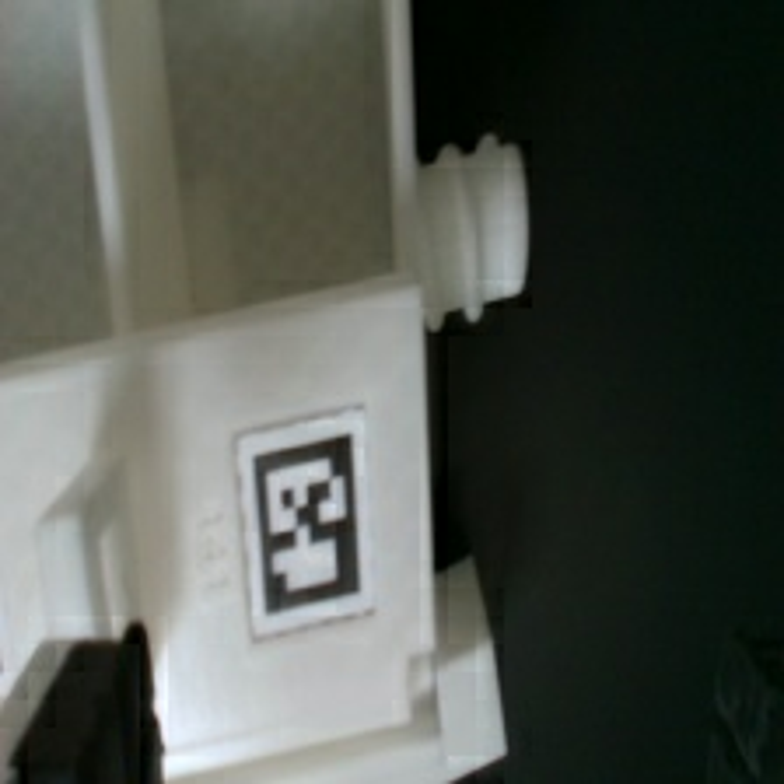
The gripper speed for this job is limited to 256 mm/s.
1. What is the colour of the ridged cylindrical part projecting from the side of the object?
White or off-white.
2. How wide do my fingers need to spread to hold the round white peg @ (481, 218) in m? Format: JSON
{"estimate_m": 0.025}
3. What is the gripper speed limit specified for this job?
256 mm/s.
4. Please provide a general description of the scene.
A white, box-like plastic object with recessed sections fills the left side of the view, and a ridged cylindrical part projects from its side. A printed black-and-white marker is attached to its face. The right side is mostly dark, and a black object appears at the lower left edge.
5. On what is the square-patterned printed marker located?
The marker is on the flat face of the pale plastic object.
